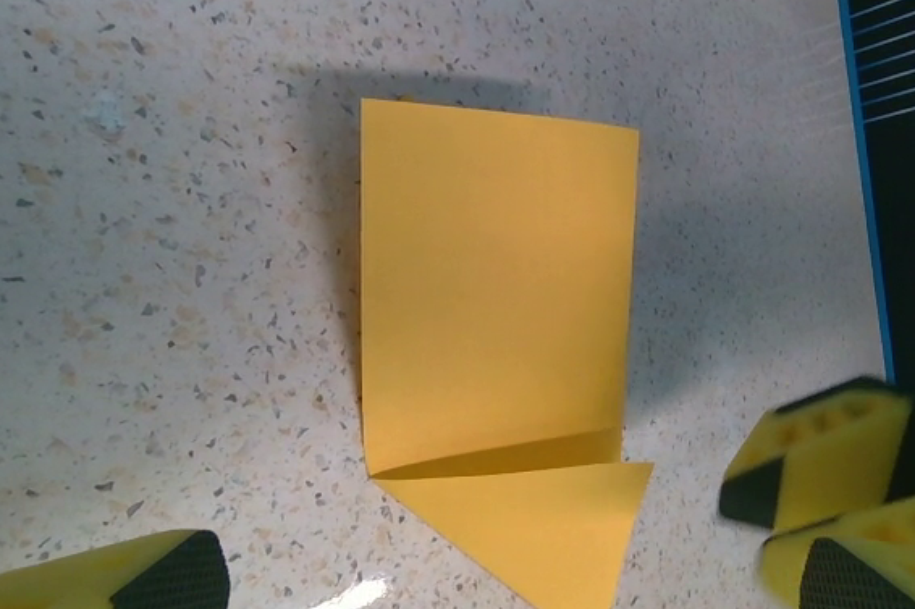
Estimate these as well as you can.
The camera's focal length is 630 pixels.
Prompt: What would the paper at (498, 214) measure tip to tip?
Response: about 145 mm

